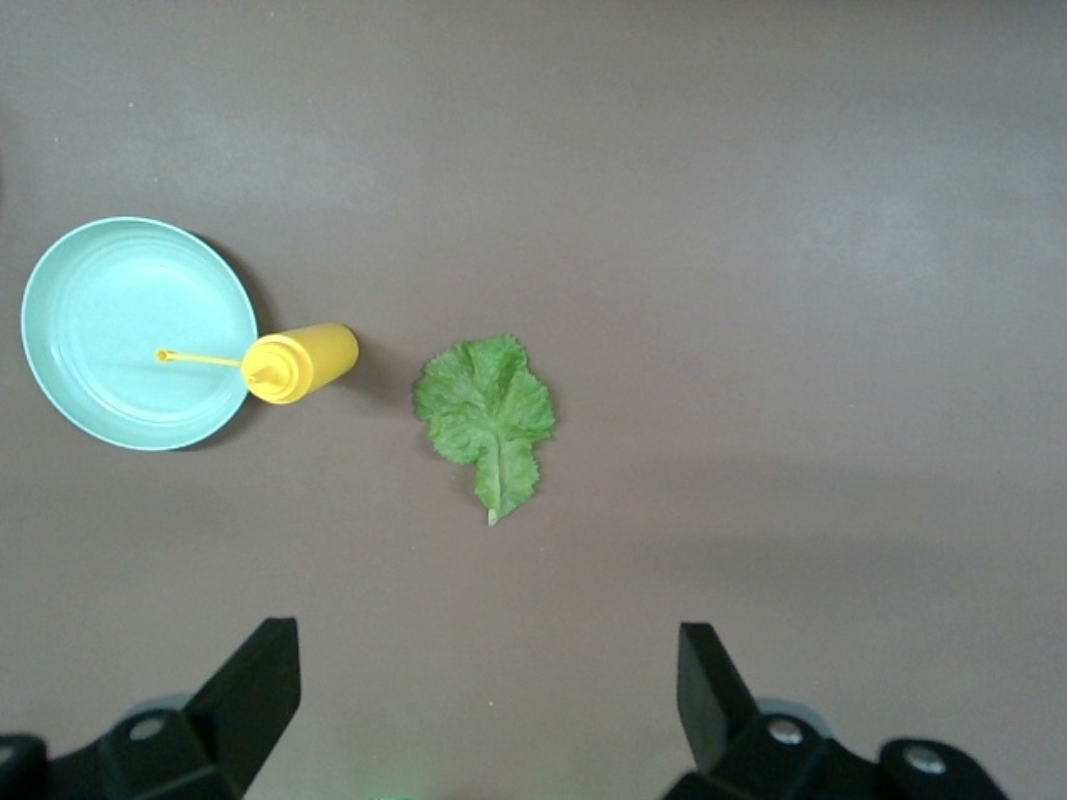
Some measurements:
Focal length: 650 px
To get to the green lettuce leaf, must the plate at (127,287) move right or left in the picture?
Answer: right
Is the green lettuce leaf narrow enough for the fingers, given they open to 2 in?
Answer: no
